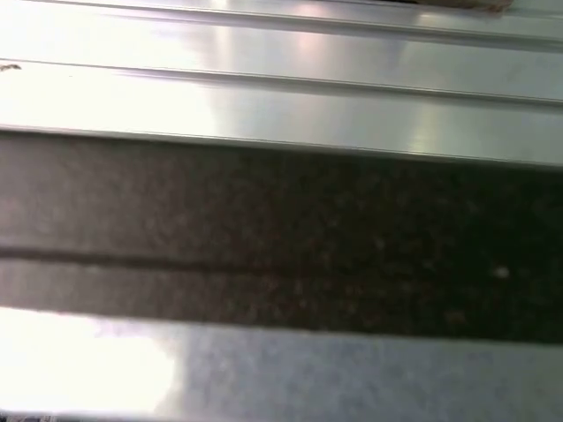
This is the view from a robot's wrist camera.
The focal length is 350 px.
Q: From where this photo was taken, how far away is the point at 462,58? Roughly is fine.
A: about 215 mm
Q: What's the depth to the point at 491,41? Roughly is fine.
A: about 216 mm
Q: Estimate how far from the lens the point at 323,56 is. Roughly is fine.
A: about 214 mm
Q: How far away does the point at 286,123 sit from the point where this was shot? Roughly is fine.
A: about 209 mm
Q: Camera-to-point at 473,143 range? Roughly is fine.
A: about 207 mm
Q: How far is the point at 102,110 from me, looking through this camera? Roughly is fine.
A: about 210 mm
